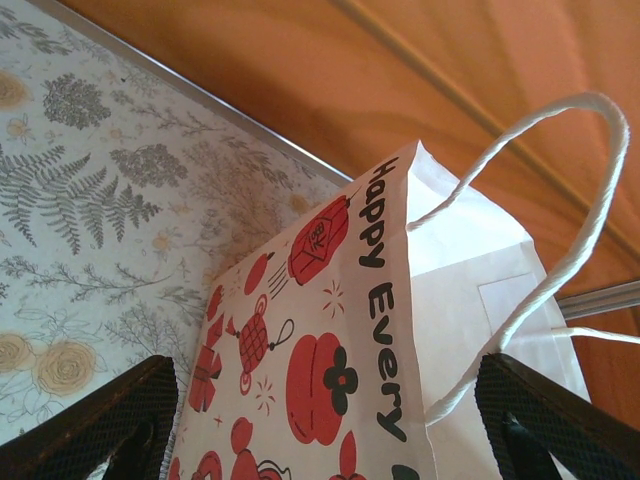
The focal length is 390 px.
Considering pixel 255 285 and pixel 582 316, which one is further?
pixel 582 316

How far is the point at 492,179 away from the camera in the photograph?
58.9 centimetres

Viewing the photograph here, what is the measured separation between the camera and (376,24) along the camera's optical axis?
41.5cm

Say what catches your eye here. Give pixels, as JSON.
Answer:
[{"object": "white string handle", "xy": [599, 214]}]

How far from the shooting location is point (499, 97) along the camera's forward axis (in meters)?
0.471

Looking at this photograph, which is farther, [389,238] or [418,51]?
[418,51]

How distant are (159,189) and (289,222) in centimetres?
15.6

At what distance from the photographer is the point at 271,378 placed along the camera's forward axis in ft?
0.770

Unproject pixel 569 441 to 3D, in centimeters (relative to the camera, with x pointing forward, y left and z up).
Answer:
(6.2, -4.0, -3.2)

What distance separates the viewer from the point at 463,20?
40.1cm

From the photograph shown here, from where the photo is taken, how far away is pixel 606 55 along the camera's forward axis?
411 mm

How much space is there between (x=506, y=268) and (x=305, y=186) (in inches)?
12.05

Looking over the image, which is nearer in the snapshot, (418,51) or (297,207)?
(418,51)

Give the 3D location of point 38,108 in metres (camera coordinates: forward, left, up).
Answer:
(0.354, 0.259, 0.120)

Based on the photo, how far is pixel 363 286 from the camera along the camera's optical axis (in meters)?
0.185

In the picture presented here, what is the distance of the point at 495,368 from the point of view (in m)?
0.086

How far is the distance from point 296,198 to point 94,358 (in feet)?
0.939

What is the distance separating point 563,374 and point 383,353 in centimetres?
14.9
